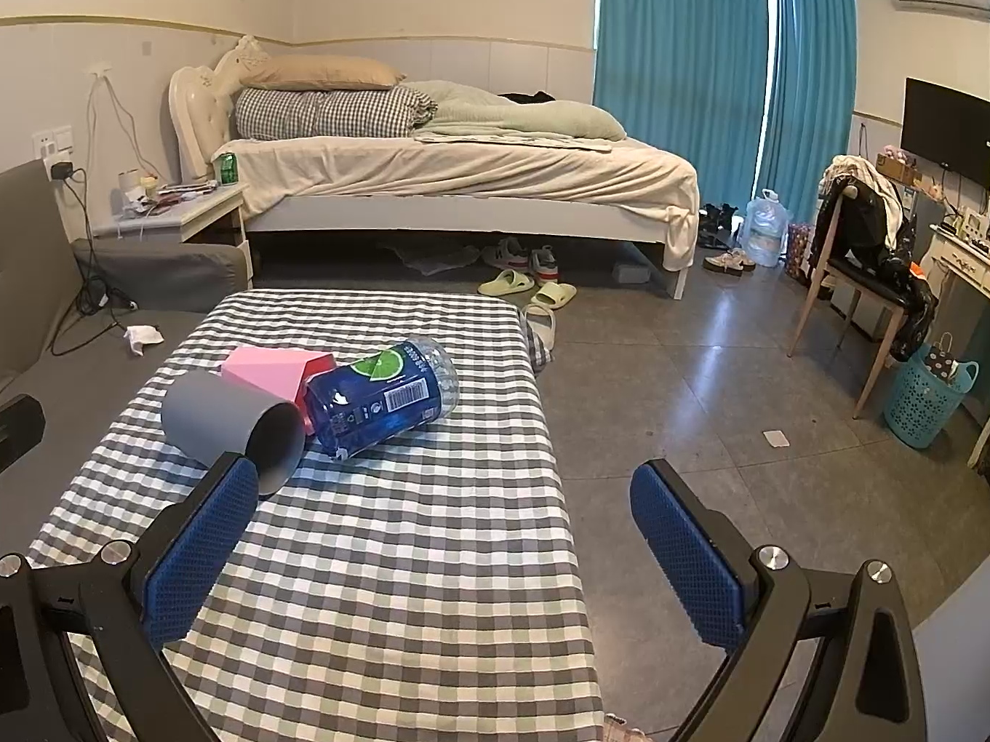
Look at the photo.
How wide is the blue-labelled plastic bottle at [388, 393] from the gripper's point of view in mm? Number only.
60
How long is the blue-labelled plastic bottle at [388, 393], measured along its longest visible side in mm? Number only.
116
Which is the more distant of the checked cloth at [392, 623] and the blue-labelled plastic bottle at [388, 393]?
blue-labelled plastic bottle
